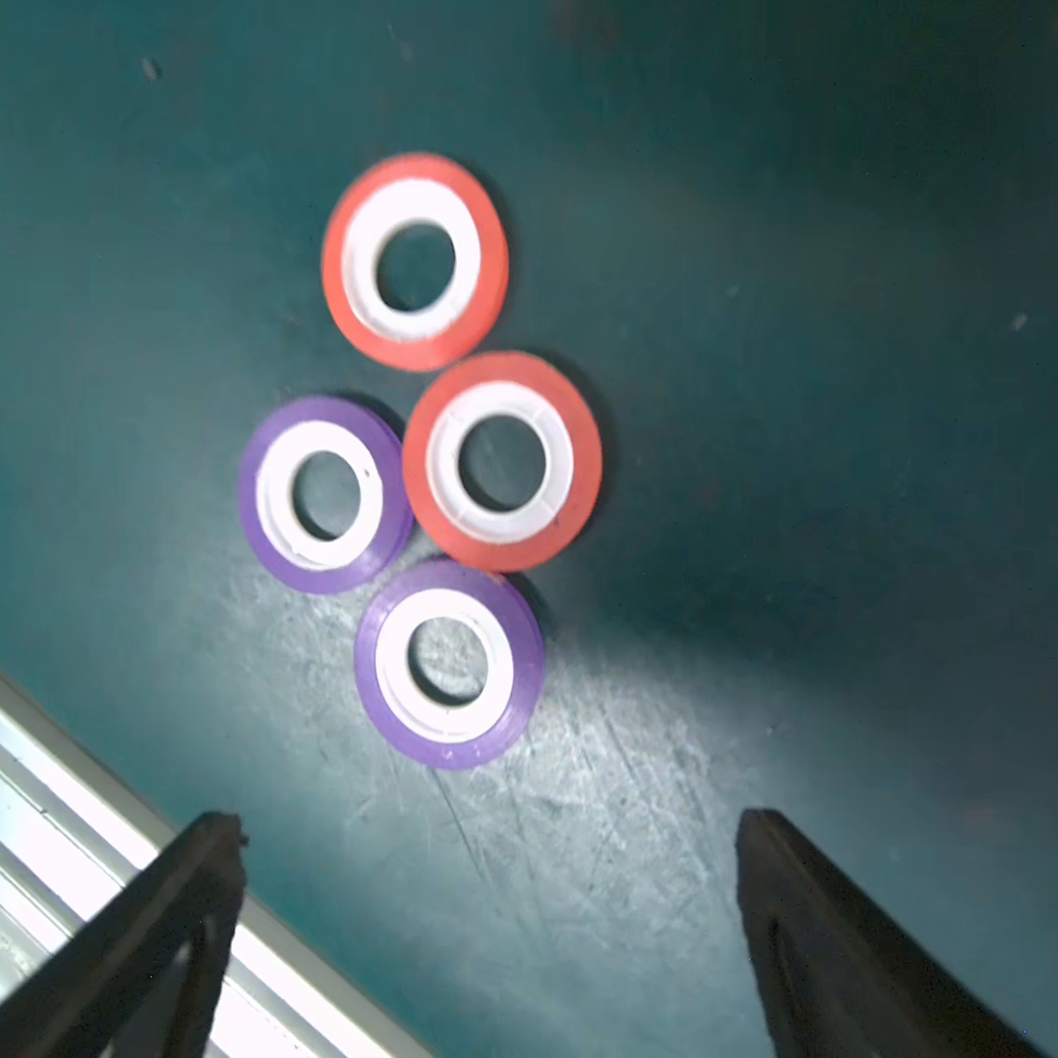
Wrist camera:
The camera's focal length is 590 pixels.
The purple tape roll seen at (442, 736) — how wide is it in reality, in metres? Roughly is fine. 0.05 metres
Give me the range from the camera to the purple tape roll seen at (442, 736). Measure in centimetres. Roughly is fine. 17 centimetres
